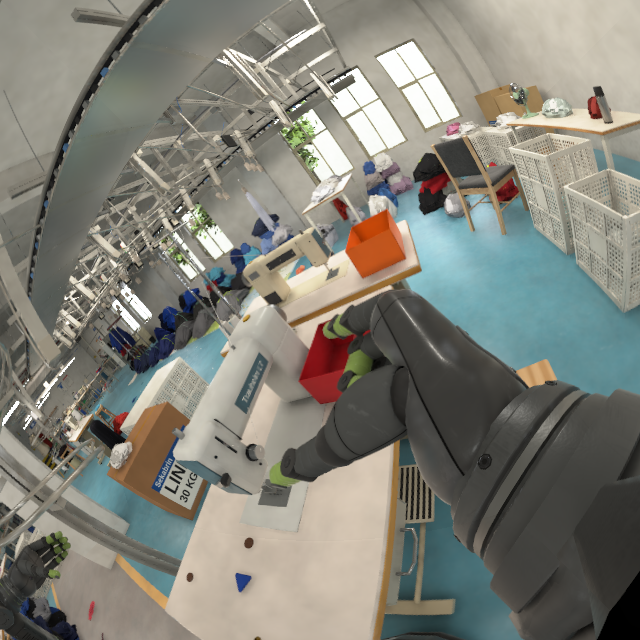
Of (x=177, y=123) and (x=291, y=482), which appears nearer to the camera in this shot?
(x=291, y=482)

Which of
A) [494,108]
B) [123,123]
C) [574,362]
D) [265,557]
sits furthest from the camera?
[494,108]

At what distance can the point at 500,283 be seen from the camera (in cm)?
166.3

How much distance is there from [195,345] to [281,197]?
3.728 meters

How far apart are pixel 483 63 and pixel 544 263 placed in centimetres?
508.4

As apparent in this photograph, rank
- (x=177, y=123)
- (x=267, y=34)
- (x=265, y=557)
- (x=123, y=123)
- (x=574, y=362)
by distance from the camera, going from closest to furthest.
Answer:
(x=265, y=557)
(x=574, y=362)
(x=123, y=123)
(x=267, y=34)
(x=177, y=123)

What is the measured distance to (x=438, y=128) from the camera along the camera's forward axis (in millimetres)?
4440

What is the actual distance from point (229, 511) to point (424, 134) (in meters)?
6.316

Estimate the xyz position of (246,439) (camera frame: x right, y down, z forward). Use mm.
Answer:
(-219, 356, 768)

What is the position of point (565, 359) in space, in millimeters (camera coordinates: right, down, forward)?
(1195, 192, 993)

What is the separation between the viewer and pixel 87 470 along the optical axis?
3.862 metres

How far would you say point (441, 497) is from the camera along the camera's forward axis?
68 mm

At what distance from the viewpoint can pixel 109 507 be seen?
2.315 m

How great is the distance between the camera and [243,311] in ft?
15.793

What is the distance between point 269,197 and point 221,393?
6297 millimetres

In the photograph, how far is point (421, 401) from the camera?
79 millimetres

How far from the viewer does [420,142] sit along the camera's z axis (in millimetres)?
4719

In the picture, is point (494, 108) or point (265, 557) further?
point (494, 108)

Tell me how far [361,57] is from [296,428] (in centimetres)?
635.1

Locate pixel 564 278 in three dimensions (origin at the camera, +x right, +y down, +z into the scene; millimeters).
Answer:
(1550, -263, 1296)

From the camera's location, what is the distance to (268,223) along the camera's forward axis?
4.406 m

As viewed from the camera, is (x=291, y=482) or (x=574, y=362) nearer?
(x=291, y=482)

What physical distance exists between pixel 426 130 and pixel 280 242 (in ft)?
12.820
